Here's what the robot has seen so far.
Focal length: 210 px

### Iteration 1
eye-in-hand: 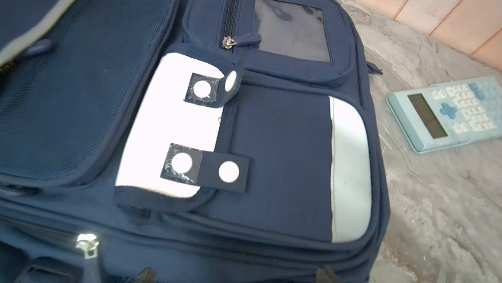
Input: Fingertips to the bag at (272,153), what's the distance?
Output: around 8.7 cm

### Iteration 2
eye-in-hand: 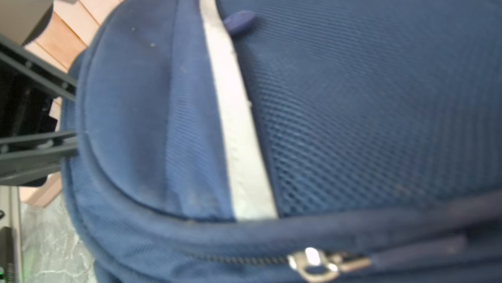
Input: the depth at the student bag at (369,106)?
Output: around 6.4 cm

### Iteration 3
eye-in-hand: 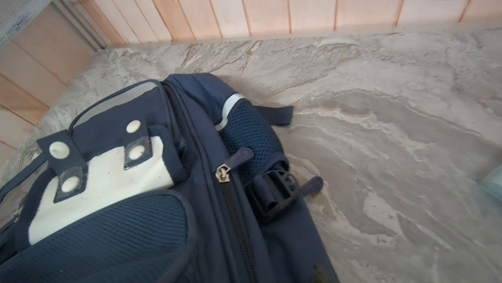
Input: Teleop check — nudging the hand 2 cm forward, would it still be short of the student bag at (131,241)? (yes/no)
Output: yes
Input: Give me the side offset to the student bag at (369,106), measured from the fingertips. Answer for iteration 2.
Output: 4.3 cm right
